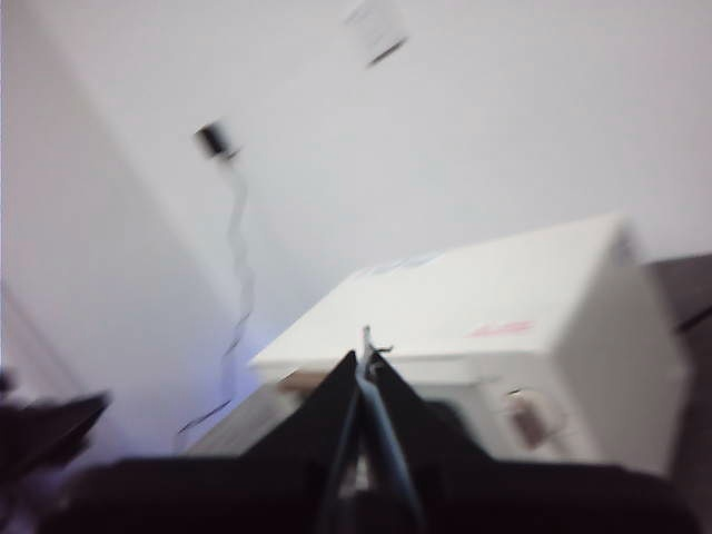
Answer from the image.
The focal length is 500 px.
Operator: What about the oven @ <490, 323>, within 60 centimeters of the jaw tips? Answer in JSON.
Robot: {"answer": true}
